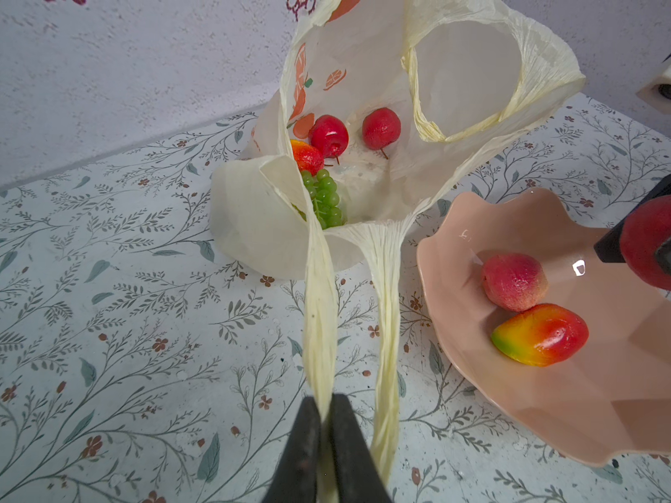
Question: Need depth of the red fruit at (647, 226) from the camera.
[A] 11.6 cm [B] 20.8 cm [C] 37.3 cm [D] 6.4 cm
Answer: [B]

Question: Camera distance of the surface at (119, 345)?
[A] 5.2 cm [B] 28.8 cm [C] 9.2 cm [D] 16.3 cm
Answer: [B]

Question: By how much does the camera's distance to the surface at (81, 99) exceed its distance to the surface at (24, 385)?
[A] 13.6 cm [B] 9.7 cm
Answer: [A]

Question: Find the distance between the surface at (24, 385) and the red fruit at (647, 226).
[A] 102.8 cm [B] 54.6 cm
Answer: [B]

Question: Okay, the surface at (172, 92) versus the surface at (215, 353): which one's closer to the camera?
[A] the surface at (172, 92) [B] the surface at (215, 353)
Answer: [B]

